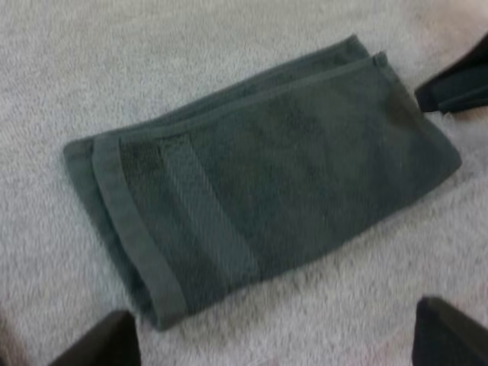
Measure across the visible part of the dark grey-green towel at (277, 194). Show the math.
Actual span ~ 13.8 cm
Edges: (228, 88), (308, 261)
Apparent span = sqrt((308 - 228)**2 + (261 - 88)**2) = 191 px
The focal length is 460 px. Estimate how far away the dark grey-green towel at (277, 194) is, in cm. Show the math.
Distance from the camera = focal length * actual span / apparent span = 460 * 13.8 / 191 = 33.2 cm
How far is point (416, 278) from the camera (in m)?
0.34
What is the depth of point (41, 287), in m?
0.26
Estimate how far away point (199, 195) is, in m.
0.30
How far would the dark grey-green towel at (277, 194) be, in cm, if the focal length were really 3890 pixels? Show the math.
Distance from the camera = focal length * actual span / apparent span = 3890 * 13.8 / 191 = 281.1 cm
